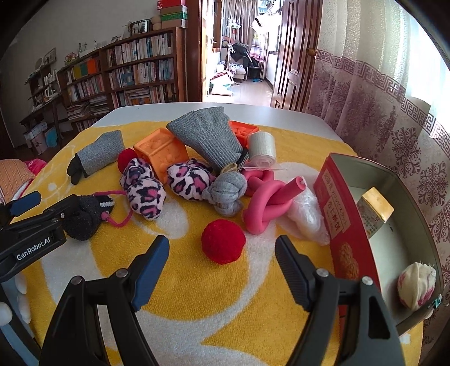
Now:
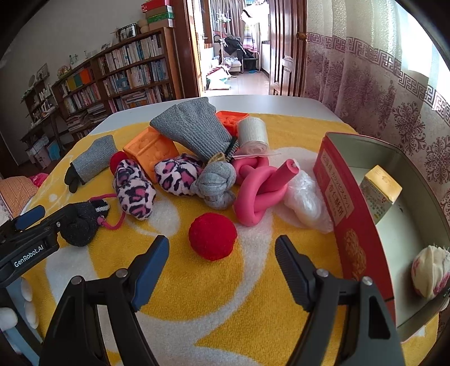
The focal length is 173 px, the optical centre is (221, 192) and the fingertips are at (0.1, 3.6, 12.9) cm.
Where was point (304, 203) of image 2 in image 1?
[307, 217]
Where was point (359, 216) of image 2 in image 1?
[354, 232]
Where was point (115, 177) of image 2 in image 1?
[124, 175]
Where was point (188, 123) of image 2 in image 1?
[205, 131]
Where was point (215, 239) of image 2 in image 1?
[229, 244]
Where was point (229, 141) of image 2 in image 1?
[240, 152]
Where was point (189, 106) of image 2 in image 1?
[207, 114]
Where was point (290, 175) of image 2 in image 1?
[297, 191]
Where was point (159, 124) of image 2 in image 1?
[176, 127]
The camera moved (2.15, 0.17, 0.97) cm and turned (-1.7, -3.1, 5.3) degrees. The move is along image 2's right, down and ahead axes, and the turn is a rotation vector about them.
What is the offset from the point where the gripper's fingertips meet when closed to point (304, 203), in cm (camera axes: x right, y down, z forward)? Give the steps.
Same point in image 1: (307, 217)
Lens distortion: too large to triangulate
Depth: about 14.5 cm
Right of the camera: about 7.6 cm
Down from the camera: about 1.0 cm
From the fingertips = (right, down, depth) - fingertips = (7.6, 1.0, 14.5) - (0.1, 3.6, 12.9) = (7.5, -2.6, 1.6) cm
Is that point where the fingertips would close? no
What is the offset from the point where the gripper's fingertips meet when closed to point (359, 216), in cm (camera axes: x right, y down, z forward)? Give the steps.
Same point in image 1: (354, 232)
Lens distortion: too large to triangulate
Depth: about 11.2 cm
Right of the camera: about 11.8 cm
Down from the camera: about 2.1 cm
From the fingertips = (right, down, depth) - fingertips = (11.8, 2.1, 11.2) - (0.1, 3.6, 12.9) = (11.7, -1.5, -1.7) cm
Is that point where the fingertips would close? no
